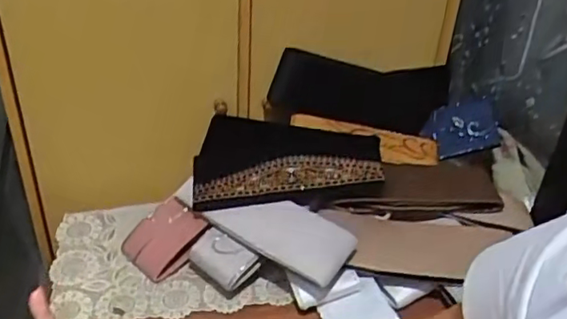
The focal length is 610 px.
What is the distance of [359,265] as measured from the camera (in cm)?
87.6

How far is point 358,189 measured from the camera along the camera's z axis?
922 mm

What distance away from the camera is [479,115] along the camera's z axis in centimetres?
116.3

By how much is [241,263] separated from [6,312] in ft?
3.255

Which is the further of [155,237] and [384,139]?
[384,139]

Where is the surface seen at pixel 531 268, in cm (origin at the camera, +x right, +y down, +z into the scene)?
(11.9, 5.2, 29.1)

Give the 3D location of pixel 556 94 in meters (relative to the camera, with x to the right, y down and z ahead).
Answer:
(0.478, -0.113, 1.065)

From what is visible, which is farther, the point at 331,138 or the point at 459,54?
the point at 459,54

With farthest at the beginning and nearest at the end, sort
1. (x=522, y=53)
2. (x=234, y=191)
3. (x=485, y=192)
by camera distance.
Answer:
(x=522, y=53) → (x=485, y=192) → (x=234, y=191)

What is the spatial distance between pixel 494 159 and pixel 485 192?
0.533 ft

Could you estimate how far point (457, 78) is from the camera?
1306mm

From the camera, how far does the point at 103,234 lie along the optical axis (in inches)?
38.70

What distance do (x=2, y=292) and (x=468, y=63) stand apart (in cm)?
129.4

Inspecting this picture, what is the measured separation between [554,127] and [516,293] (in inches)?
35.08

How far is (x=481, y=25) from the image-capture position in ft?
4.271

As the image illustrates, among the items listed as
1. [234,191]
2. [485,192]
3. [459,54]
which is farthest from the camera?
[459,54]

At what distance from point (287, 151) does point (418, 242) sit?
24.3 centimetres

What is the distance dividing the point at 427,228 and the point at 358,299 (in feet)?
0.508

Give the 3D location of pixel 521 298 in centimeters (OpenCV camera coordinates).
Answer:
(11.3, 6.6, 28.9)

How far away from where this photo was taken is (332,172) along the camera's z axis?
36.05 inches

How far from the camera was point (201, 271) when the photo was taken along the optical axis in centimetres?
88.9

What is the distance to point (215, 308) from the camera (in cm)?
88.1

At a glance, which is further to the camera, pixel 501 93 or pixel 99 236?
pixel 501 93
